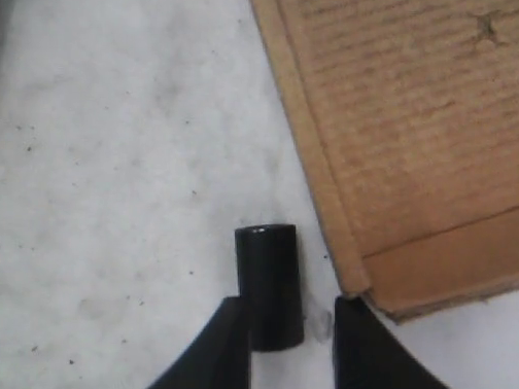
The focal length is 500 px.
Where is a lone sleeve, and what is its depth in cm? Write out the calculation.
Position in the image: (270, 288)
Endpoints: (265, 224), (275, 351)
Apparent size = sqrt((275 - 265)**2 + (351 - 224)**2) = 127 px
Real size ~ 3.4 cm
Depth = focal length * real size / apparent size = 500 * 3.4 / 127 = 13.4 cm
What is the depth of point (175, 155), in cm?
14.9
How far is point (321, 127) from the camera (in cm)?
15.1
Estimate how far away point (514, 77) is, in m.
0.157
